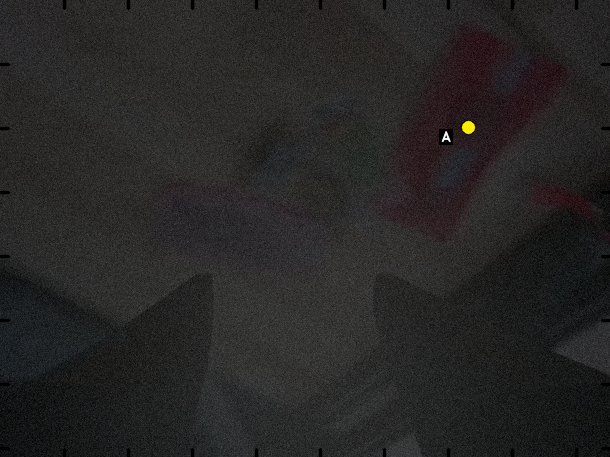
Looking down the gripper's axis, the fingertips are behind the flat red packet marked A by 5.0in.
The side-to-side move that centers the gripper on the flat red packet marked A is 3.8in to the right.
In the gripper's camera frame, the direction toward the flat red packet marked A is up.
